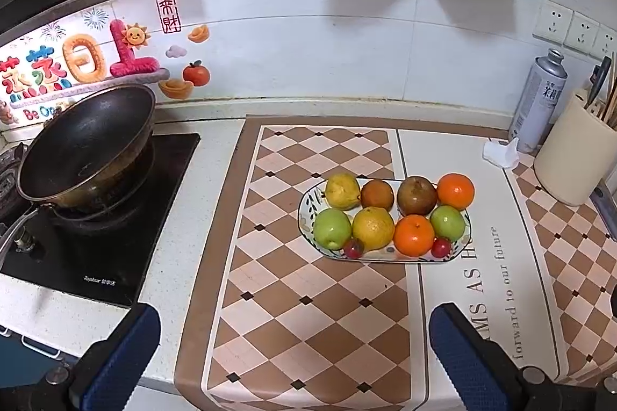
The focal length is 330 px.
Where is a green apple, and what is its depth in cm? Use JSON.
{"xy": [332, 227], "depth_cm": 45.6}
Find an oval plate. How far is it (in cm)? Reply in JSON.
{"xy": [311, 203], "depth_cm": 53.1}
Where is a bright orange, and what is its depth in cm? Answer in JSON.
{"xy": [413, 232], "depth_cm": 44.2}
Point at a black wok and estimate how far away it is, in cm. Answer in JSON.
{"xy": [85, 150], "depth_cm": 59.1}
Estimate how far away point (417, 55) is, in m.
0.571
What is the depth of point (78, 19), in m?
0.530
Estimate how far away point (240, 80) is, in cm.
66.6
